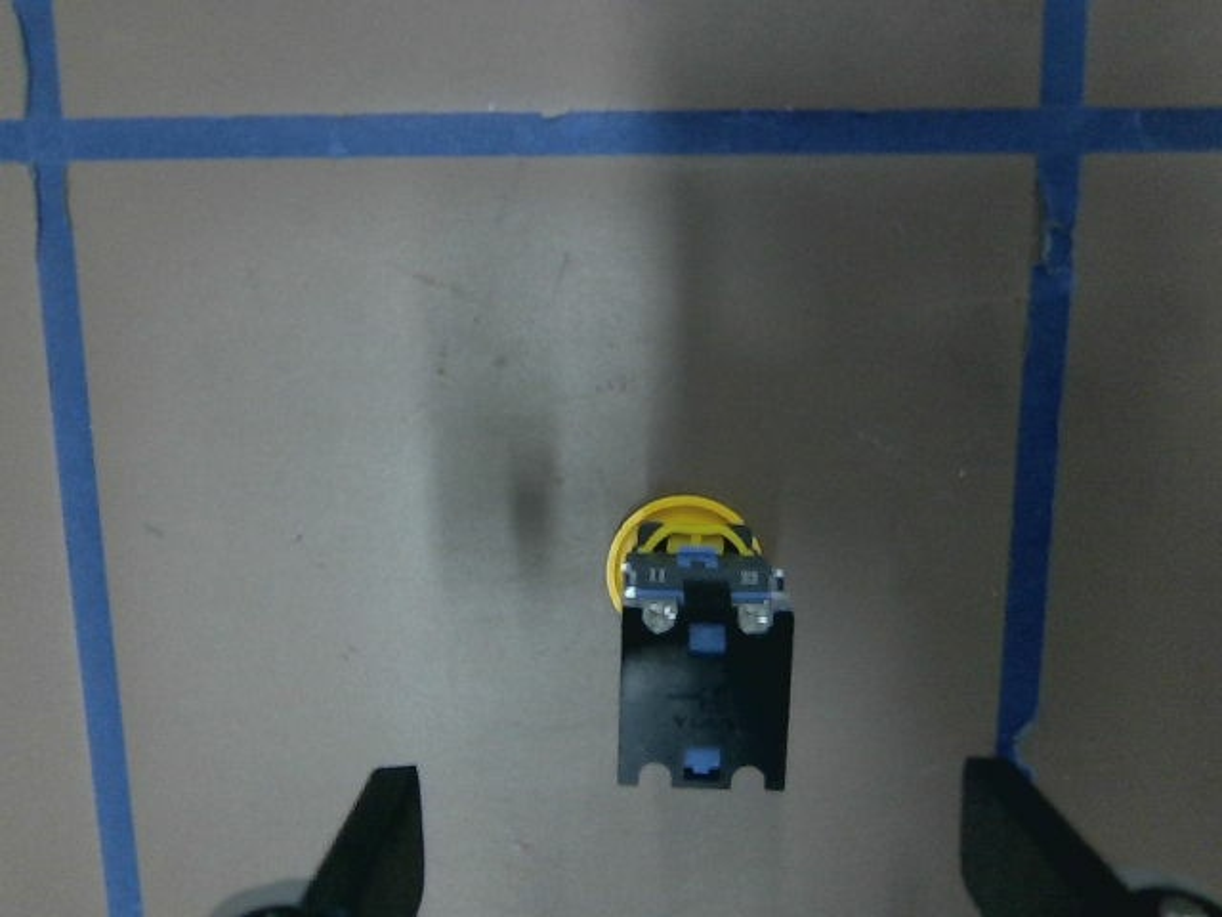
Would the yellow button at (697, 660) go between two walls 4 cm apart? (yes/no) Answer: Yes.
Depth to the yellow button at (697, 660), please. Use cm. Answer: I'd estimate 15.1 cm.
